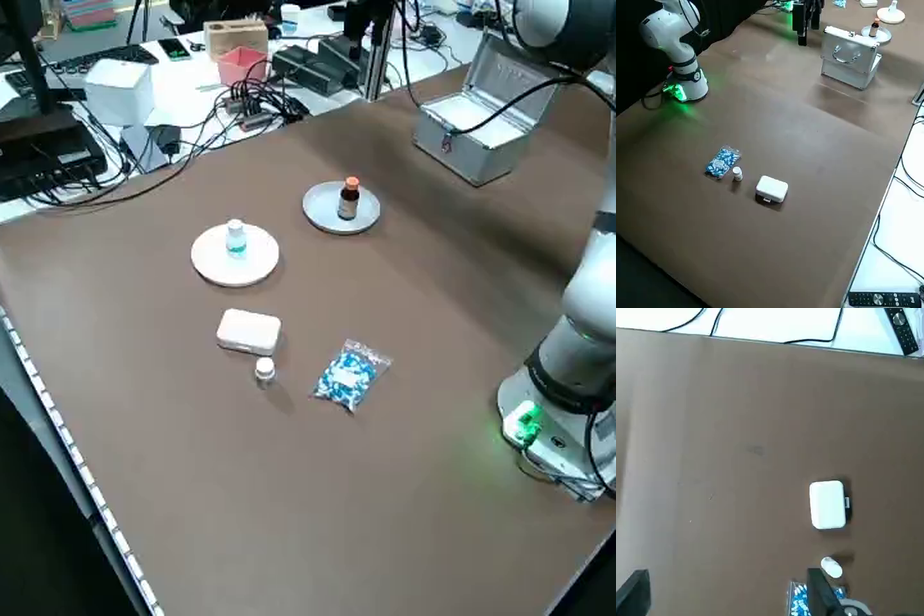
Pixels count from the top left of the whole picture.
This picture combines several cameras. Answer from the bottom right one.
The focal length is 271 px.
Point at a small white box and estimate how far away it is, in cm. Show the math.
Position in the image: (828, 506)
Edges: (827, 481), (831, 528)
Apparent size = √((831 − 827)² + (528 − 481)²) = 47 px
Actual size ≈ 10.7 cm
Distance from the camera = focal length × actual size / apparent size = 271 × 10.7 / 47 = 61.7 cm
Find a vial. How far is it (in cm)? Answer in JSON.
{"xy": [832, 566], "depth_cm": 60.8}
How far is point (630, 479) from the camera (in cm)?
63.5
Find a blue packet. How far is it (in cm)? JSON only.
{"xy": [800, 601], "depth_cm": 63.7}
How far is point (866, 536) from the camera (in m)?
0.652
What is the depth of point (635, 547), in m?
0.633
